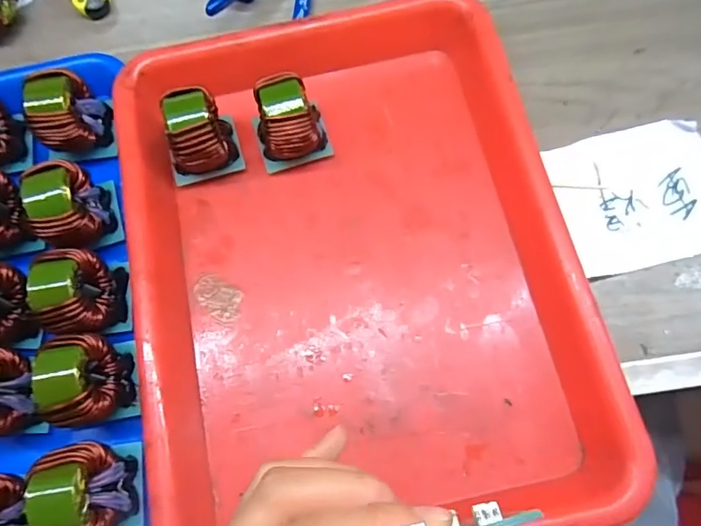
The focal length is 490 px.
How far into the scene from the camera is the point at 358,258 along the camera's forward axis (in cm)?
31.6

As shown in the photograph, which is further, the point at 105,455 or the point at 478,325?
the point at 478,325

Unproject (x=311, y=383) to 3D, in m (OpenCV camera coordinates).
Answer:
(-0.024, 0.073, 0.291)

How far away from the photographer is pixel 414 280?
12.16 inches

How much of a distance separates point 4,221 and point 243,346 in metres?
0.16

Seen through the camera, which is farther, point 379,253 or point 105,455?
point 379,253

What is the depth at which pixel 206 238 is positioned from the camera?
328 mm

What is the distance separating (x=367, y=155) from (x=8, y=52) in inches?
11.95

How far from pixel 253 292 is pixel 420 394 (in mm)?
122

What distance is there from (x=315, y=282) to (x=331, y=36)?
0.535ft

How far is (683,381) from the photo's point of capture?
28.1cm

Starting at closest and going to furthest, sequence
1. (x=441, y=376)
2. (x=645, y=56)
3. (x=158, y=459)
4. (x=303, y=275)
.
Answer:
(x=158, y=459), (x=441, y=376), (x=303, y=275), (x=645, y=56)

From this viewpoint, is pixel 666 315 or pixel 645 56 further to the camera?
pixel 645 56

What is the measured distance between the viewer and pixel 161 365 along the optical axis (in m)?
0.27

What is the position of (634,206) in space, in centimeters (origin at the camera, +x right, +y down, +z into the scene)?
(18.6, -3.7, 32.2)

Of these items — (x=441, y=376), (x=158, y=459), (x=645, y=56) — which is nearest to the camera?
(x=158, y=459)

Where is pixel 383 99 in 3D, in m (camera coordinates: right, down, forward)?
(0.023, -0.115, 0.355)

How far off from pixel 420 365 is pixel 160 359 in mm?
149

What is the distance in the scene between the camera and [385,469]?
0.27 m

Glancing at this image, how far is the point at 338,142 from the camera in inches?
13.45

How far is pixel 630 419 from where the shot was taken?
0.799 feet

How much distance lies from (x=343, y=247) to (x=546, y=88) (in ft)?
0.62

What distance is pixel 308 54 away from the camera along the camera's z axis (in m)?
0.34
